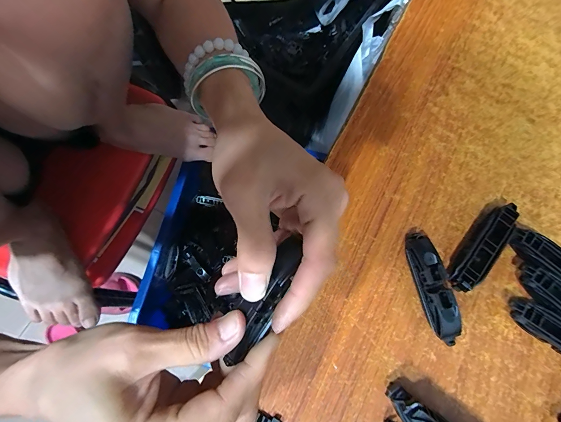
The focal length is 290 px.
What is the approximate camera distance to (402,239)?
237 millimetres

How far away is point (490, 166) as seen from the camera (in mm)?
255

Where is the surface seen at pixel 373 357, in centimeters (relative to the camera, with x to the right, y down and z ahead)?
(6.8, 10.6, 21.5)

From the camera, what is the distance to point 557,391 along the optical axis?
0.213 metres

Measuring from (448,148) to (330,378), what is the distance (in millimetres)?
212

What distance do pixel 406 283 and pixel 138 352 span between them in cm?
18.9

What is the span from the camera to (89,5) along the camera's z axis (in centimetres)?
16.3

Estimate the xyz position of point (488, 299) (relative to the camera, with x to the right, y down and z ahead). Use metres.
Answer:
(0.161, 0.068, 0.228)

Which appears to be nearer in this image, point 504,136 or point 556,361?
point 556,361

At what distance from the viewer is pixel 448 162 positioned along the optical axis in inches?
10.05

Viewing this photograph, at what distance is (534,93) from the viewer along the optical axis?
0.275 metres

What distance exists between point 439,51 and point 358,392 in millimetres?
307

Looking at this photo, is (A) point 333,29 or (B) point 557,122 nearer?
(B) point 557,122

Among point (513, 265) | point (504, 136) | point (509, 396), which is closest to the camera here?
point (509, 396)

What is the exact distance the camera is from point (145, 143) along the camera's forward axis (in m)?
0.427

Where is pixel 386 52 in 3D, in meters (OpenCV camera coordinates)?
(0.101, -0.150, 0.281)

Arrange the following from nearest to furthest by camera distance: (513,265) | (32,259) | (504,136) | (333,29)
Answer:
(513,265)
(504,136)
(32,259)
(333,29)

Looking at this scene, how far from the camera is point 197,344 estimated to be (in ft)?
0.466

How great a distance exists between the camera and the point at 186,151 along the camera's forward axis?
1.493ft

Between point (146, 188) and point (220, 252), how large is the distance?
0.177m

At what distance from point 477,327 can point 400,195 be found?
0.375ft

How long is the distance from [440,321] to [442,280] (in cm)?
2.9

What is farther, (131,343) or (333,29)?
(333,29)
